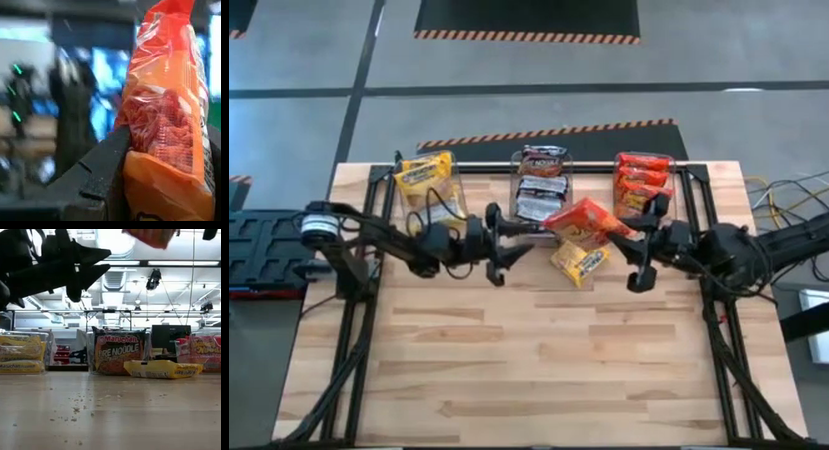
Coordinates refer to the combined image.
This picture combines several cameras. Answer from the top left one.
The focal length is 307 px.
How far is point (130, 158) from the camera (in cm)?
8.0
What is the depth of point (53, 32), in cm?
379.4
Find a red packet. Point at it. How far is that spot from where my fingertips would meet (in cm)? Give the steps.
Where the fingertips would meet: pixel (170, 141), depth ≈ 10.9 cm
Red packet: pixel (168, 123), depth ≈ 8.7 cm
Ahead = object depth - fingertip depth = 8.7 - 10.9 = -2.2 cm
Right of the fingertips ≈ -0.3 cm
Down from the fingertips ≈ -0.9 cm
Total distance = sqrt(ahead^2 + right^2 + down^2) = sqrt((-2.2)^2 + (-0.3)^2 + (-0.9)^2) = 2.4 cm
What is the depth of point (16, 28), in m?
3.631
